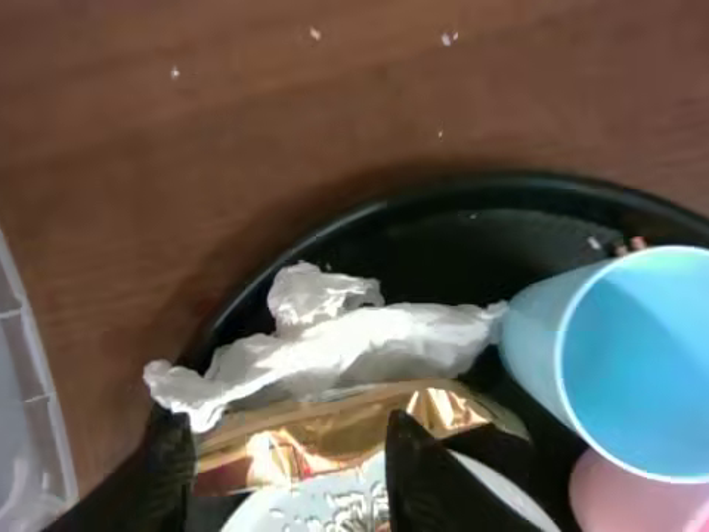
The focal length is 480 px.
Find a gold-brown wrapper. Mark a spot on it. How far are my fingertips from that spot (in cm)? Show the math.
Where the fingertips would meet: pixel (289, 436), depth ≈ 9.5 cm
Gold-brown wrapper: pixel (287, 442), depth ≈ 18.9 cm
Ahead = object depth - fingertip depth = 18.9 - 9.5 = 9.4 cm
Right of the fingertips ≈ -0.2 cm
Down from the fingertips ≈ 3.6 cm
Total distance = sqrt(ahead^2 + right^2 + down^2) = sqrt(9.4^2 + (-0.2)^2 + 3.6^2) = 10.1 cm
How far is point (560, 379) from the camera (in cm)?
15.9
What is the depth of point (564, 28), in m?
0.259
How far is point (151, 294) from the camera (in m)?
0.262
